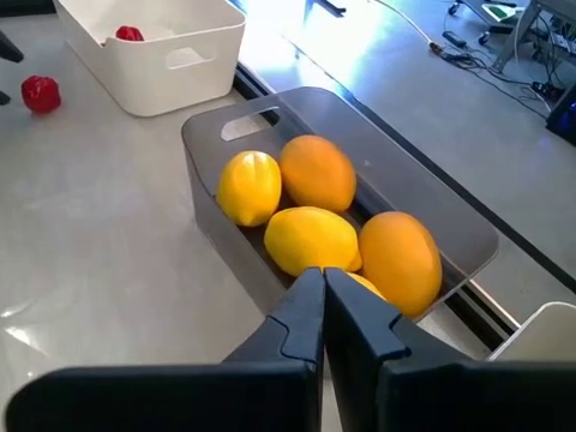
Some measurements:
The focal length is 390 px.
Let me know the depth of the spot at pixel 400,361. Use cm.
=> About 5.8 centimetres from the camera.
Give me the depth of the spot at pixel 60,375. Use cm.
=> About 3.4 centimetres.
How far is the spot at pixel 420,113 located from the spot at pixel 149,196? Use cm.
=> Around 215.2 centimetres.
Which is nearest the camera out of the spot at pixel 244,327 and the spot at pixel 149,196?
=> The spot at pixel 244,327 is closer to the camera.
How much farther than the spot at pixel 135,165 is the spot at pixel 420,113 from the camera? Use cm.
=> My estimate is 186.6 centimetres.
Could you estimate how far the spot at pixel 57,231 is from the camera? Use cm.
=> About 28.4 centimetres from the camera.
